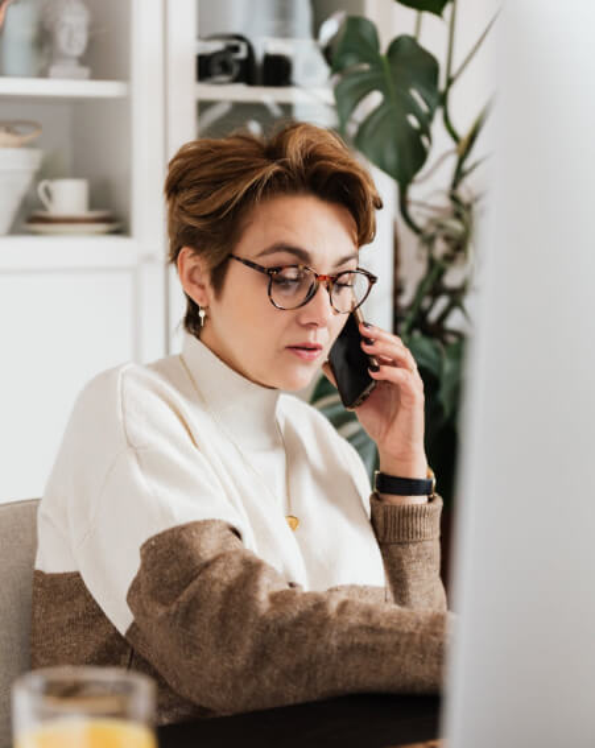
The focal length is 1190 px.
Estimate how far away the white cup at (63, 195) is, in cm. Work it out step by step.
Opposite edges: (38, 196), (89, 196)
Actual span ~ 11.7 cm
Apparent span = 89 - 38 = 51 px
Distance from the camera = focal length * actual span / apparent span = 1190 * 11.7 / 51 = 273.0 cm
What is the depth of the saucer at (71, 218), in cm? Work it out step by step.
Opposite edges: (27, 217), (116, 217)
Actual span ~ 20.1 cm
Apparent span = 116 - 27 = 89 px
Distance from the camera = focal length * actual span / apparent span = 1190 * 20.1 / 89 = 268.8 cm
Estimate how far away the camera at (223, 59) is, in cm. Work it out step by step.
Opposite edges: (196, 60), (256, 60)
Actual span ~ 14.2 cm
Apparent span = 256 - 196 = 60 px
Distance from the camera = focal length * actual span / apparent span = 1190 * 14.2 / 60 = 281.6 cm
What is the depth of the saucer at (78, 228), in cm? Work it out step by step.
Opposite edges: (24, 229), (120, 228)
Actual span ~ 21.6 cm
Apparent span = sqrt((120 - 24)**2 + (229 - 228)**2) = 96 px
Distance from the camera = focal length * actual span / apparent span = 1190 * 21.6 / 96 = 267.8 cm
